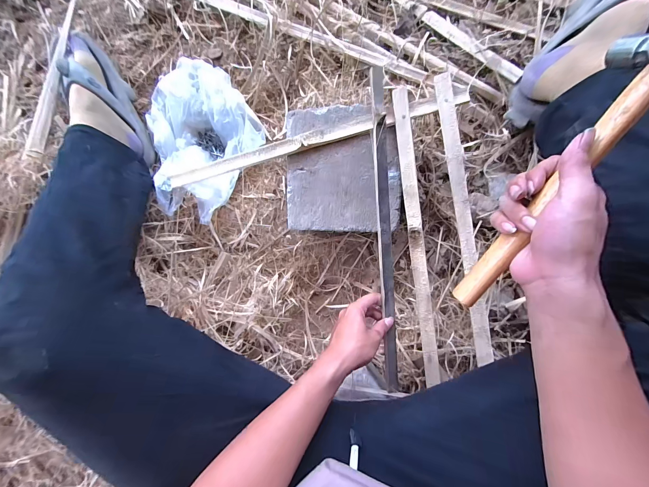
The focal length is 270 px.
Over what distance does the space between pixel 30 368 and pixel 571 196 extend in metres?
0.489

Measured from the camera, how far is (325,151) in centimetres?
46.3

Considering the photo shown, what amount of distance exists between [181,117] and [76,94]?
172 millimetres

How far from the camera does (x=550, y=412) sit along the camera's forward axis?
0.240 meters

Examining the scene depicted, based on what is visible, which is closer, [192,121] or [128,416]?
[128,416]

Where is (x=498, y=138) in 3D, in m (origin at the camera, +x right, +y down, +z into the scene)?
(0.303, -0.183, 0.478)

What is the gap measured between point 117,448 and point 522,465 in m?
0.424

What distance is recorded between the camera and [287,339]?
0.567m

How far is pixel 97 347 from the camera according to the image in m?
0.291

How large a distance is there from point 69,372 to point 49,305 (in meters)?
0.071

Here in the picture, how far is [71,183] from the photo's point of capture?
1.344ft

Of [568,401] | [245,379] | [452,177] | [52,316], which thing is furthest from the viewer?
[452,177]

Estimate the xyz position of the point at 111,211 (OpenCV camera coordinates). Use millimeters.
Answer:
(-316, -48, 407)

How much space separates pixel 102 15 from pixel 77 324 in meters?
0.641

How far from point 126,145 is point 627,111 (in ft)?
2.305

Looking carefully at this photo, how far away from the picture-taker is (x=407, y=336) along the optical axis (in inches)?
20.75

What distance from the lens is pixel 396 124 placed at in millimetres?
424

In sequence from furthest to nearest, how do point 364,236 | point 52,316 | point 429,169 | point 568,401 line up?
point 364,236, point 429,169, point 52,316, point 568,401

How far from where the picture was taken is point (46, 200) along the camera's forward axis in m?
0.382

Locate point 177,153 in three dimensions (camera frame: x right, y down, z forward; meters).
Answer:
(-0.299, -0.183, 0.558)

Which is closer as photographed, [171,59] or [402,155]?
[402,155]

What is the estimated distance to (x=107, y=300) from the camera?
319mm

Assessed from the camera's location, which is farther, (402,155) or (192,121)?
(192,121)
